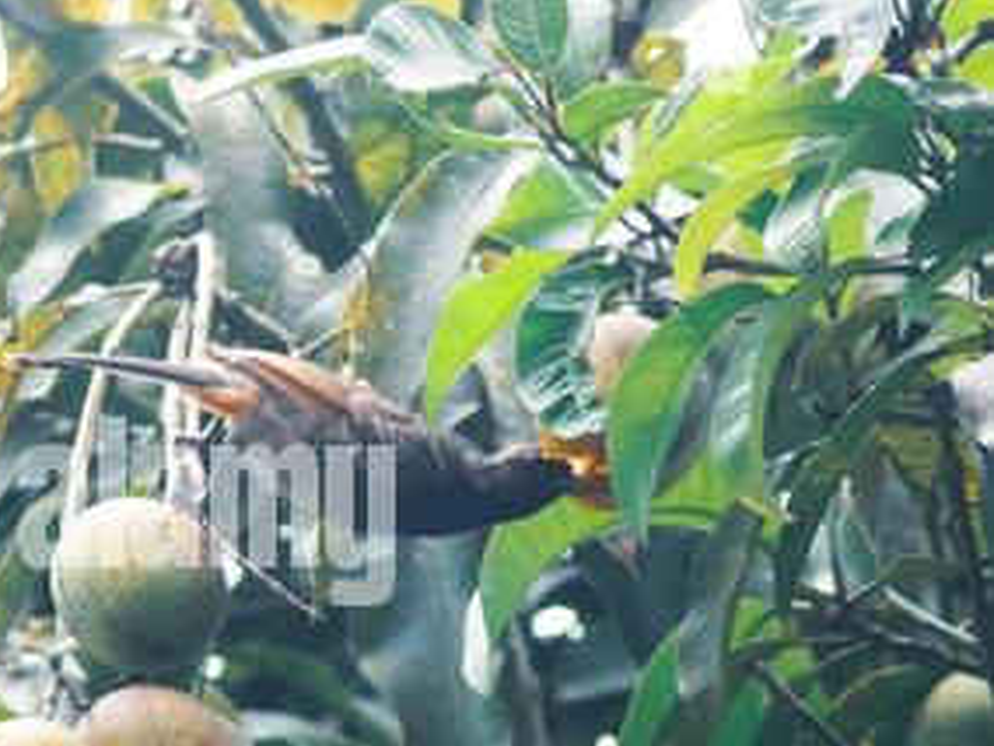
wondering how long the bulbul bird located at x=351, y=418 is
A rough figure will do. ~0.2m
